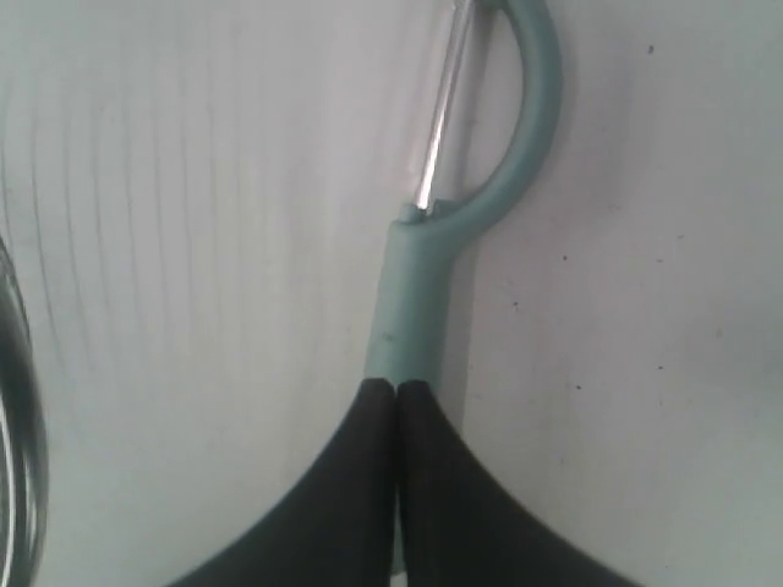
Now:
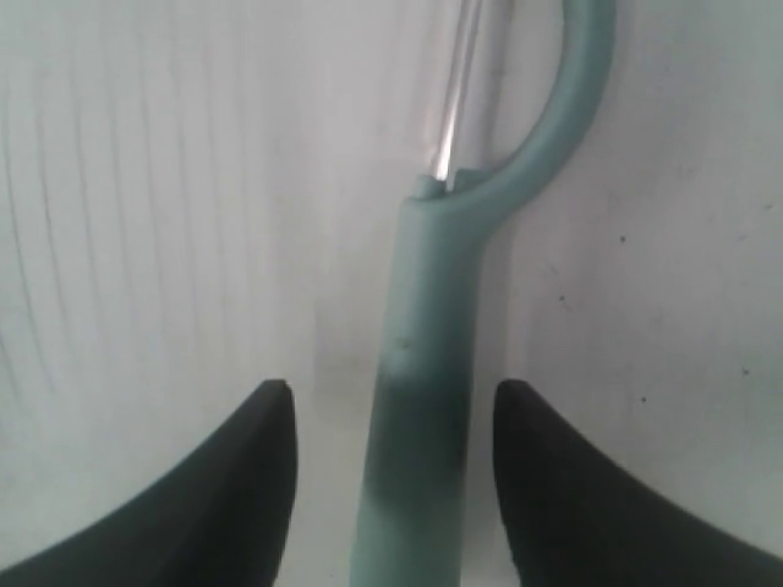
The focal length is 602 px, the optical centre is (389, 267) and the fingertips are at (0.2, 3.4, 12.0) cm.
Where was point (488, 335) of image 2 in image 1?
[455, 331]
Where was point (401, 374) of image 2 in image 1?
[385, 361]
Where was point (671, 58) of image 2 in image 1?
[608, 114]
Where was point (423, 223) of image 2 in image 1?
[407, 242]
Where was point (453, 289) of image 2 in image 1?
[428, 295]
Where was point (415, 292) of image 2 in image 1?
[398, 298]
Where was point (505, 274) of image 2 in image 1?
[471, 284]
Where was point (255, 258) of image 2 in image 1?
[268, 266]
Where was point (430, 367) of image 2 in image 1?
[407, 357]
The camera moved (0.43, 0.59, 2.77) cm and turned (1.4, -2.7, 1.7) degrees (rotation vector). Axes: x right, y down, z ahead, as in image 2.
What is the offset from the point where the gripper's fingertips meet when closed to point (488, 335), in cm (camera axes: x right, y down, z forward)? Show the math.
In image 1: (455, 331)
Lens distortion: small
With the camera's turn undone = (455, 331) rotated by (-1.4, 2.7, -1.7) degrees = (486, 344)
Disparity in y = 344 - 335 = 9 px, too small to triangulate
Estimated depth ≈ 13.0 cm
Right of the camera = (x - centre x) * depth / focal length = (488 - 389) * 13.0 / 602 = 2.1 cm
Down from the camera = (y - centre y) * depth / focal length = (335 - 267) * 13.0 / 602 = 1.5 cm
From the fingertips = (right, down, depth) - fingertips = (2.1, 1.5, 13.0) - (0.2, 3.4, 12.0) = (1.9, -1.9, 1.0) cm
Between the fingers? no
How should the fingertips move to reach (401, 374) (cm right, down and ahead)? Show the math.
In image 1: (385, 361)
Lens distortion: small
With the camera's turn undone = (385, 361) rotated by (-1.4, 2.7, -1.7) degrees = (416, 376)
Disparity in x = 416 - 401 = 15 px
Pixels from centre = 416 - 389 = 27 px
Depth = (focal length * move right - pixels from centre * move ahead) / disparity = (602 * 0.43 - 27 * 2.77) / 15 = (258.86 - 74.79) / 15 = 184.07 / 15 = 12.3 cm
Right of the camera = (x - centre x) * depth / focal length = (401 - 389) * 12.3 / 602 = 0.2 cm
Down from the camera = (y - centre y) * depth / focal length = (374 - 267) * 12.3 / 602 = 2.2 cm
From the fingertips = (right, down, depth) - fingertips = (0.2, 2.2, 12.3) - (0.2, 3.4, 12.0) = (0.0, -1.2, 0.3) cm
Between the fingers? maybe
